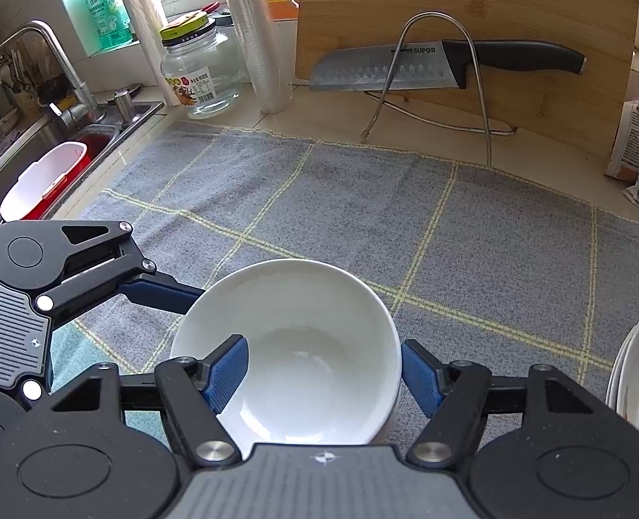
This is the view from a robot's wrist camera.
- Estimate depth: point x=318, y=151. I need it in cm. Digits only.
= 38
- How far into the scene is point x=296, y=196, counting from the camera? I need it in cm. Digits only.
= 35
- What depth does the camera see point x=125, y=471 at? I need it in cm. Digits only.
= 4
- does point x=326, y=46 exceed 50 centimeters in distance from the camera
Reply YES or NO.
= NO
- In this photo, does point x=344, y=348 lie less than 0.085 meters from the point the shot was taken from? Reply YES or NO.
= NO
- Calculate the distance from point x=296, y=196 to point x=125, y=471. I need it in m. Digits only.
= 0.32
